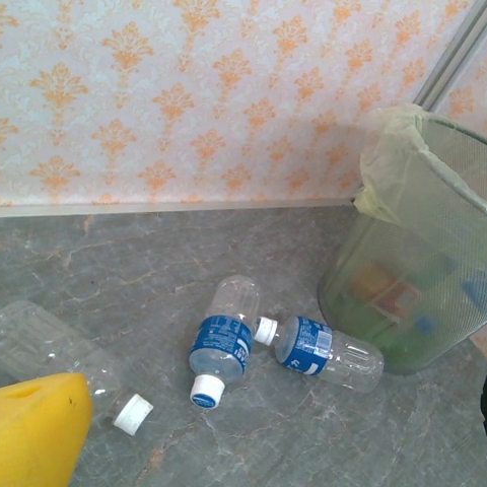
### If a laser dot intended for the bottle at pixel 22,340 fell on the white cap at pixel 137,408, would the dot be off to the right or left of where it should be?
right

### A hand reaching in from which edge of the photo is less likely to knock the white cap at pixel 137,408, right or left?
right

### If this image were displayed normally, would the bottle at pixel 22,340 show up on the right or left half?
left

